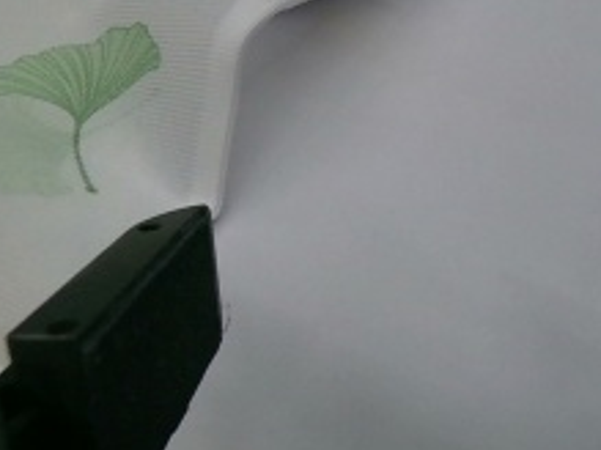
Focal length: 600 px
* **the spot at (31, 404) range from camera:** 0.068 m
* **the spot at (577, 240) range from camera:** 0.167 m
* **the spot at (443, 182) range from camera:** 0.181 m
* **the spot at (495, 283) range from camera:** 0.156 m
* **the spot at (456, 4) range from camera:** 0.252 m
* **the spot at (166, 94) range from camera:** 0.177 m
